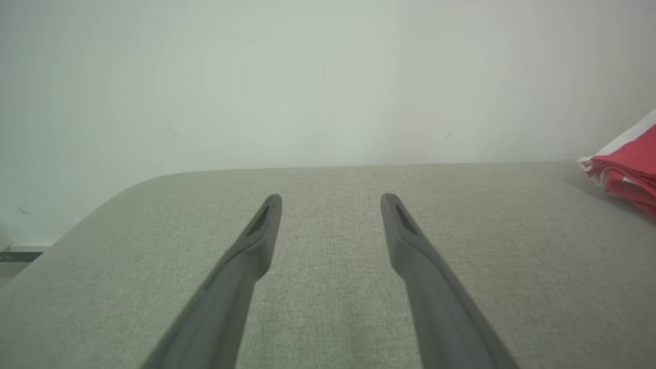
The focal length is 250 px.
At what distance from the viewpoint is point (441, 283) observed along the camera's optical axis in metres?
0.071

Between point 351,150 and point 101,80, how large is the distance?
1.670ft

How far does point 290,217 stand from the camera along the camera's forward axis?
267 millimetres

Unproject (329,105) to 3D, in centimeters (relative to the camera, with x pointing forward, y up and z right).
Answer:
(49.4, 17.7, 0.3)

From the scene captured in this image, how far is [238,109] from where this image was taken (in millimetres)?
493

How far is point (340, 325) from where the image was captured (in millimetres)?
167

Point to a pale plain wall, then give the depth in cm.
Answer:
(328, 76), 46.9 cm

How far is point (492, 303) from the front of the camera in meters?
0.174

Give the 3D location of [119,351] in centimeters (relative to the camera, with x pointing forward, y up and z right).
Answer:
(15.7, -10.4, -13.8)

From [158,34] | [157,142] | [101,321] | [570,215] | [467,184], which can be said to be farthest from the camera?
[157,142]

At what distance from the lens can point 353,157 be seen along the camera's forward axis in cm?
54.9

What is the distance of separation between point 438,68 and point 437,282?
0.509m

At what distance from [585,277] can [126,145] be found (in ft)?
2.422

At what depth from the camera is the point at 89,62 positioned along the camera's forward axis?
0.443 meters

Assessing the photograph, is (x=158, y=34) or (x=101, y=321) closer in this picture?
(x=101, y=321)

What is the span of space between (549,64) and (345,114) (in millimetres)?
412

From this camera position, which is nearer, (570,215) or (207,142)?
(570,215)

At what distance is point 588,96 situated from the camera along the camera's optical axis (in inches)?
19.60
